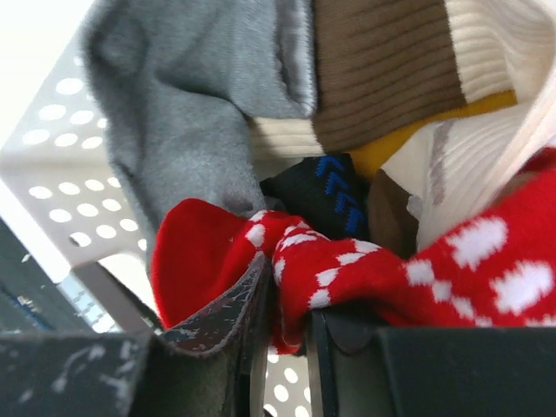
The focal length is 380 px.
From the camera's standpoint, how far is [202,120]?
0.176m

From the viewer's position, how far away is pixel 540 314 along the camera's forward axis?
0.085m

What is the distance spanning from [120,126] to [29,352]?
0.535ft

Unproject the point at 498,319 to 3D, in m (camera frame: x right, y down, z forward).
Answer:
(0.053, 0.027, 0.086)

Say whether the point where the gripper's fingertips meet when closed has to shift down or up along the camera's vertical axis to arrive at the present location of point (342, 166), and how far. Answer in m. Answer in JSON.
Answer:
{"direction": "up", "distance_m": 0.040}

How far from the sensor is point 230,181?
16.5 centimetres

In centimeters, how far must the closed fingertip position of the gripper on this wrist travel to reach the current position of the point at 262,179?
5.0

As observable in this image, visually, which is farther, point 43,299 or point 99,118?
point 43,299

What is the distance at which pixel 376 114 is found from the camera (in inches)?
6.08

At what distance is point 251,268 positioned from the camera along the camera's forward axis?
124mm

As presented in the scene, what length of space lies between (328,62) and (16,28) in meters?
0.233

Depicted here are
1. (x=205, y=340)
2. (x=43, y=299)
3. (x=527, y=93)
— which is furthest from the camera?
(x=43, y=299)

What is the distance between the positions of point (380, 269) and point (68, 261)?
13.3 centimetres

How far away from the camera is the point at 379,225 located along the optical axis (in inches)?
5.78

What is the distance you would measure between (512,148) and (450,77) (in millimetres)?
51

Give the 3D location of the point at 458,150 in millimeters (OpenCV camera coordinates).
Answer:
(61, -20, 123)

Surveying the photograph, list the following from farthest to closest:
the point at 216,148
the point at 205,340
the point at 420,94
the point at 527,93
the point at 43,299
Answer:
the point at 43,299 > the point at 216,148 > the point at 420,94 > the point at 527,93 > the point at 205,340

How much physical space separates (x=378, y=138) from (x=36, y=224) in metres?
0.151

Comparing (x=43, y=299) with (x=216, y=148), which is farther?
(x=43, y=299)

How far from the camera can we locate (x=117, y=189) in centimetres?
21.0

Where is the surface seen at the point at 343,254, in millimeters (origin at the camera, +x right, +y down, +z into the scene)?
(18, 12, 102)

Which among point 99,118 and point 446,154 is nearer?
point 446,154

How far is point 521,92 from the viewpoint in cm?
12.9

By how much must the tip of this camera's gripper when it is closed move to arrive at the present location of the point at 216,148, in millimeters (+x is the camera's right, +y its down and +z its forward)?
(-32, -48, 21)

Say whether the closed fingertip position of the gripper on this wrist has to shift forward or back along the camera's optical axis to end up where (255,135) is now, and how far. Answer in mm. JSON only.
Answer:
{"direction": "forward", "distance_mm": 30}

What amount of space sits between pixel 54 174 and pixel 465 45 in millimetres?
187

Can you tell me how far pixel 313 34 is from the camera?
0.479ft
